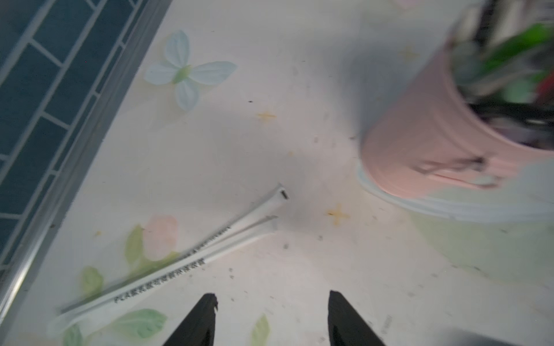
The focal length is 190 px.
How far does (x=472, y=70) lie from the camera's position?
10.5 centimetres

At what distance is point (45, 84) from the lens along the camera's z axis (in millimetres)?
244

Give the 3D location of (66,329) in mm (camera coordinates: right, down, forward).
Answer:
(-203, 134, 191)

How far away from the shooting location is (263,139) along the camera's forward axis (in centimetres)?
23.3

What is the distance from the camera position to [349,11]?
27.1cm

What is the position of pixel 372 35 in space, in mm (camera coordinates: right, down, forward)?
(137, -190, 261)

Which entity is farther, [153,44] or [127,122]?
[153,44]

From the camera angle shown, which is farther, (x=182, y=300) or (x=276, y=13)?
(x=276, y=13)

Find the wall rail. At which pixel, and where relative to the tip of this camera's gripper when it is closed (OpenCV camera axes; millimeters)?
[75,144], offset (-248, -100, 151)

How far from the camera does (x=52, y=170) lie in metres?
0.236

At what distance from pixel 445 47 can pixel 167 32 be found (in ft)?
1.073

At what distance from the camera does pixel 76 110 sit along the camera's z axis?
260 millimetres

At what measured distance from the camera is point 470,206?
0.208 meters

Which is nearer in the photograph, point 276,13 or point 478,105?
point 478,105

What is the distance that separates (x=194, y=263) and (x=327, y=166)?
0.175 meters

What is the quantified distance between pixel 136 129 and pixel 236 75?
141 mm

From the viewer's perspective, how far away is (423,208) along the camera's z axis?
208 millimetres

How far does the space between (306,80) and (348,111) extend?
66 millimetres
